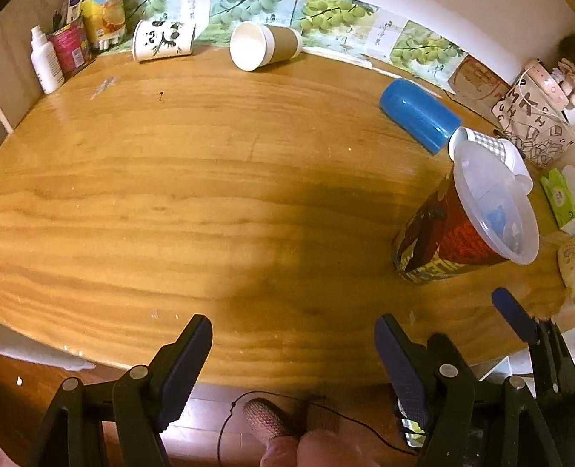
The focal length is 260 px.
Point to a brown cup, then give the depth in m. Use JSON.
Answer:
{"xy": [264, 44], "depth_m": 0.257}

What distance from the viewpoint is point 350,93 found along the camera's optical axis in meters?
0.319

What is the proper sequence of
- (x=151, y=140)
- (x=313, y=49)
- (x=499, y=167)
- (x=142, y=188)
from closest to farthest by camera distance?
(x=499, y=167) < (x=142, y=188) < (x=151, y=140) < (x=313, y=49)

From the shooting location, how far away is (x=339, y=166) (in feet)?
0.827

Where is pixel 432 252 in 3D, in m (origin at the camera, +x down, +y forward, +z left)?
(0.012, 0.163, -0.102)

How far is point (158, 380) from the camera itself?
0.067 metres

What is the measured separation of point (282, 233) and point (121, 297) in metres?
0.137

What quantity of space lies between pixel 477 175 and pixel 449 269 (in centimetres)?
7.6

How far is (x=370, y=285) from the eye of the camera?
20.3cm

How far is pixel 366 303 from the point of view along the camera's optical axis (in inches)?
7.73

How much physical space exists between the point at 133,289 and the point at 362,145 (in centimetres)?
26.5

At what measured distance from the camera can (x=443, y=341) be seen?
0.124 metres

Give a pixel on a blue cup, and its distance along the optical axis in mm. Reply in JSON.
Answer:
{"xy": [418, 114], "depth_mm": 264}

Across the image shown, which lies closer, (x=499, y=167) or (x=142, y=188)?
(x=499, y=167)

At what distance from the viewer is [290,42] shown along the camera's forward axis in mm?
286

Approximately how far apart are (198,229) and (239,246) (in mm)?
36

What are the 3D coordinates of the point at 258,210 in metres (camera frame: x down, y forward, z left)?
(-0.019, 0.214, 0.023)

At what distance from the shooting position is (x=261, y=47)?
10.38 inches

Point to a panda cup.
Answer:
[162, 40]
